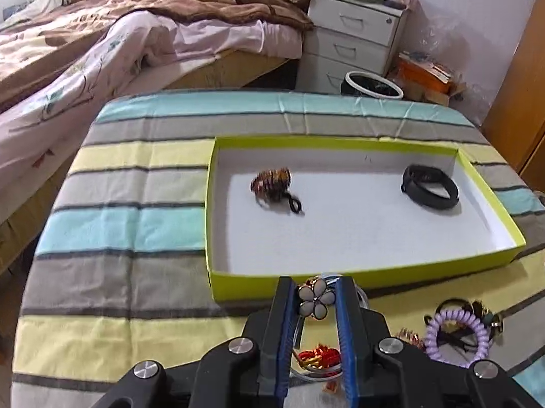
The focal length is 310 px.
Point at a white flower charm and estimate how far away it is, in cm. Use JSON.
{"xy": [314, 295], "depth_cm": 11.7}
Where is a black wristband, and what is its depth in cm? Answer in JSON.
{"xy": [418, 174], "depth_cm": 32.4}
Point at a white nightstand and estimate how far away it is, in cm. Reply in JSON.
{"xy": [356, 35], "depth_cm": 116.2}
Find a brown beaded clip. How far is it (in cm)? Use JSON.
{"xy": [271, 183], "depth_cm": 25.5}
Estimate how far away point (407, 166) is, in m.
0.342
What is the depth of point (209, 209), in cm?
21.8
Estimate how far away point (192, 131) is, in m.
0.325
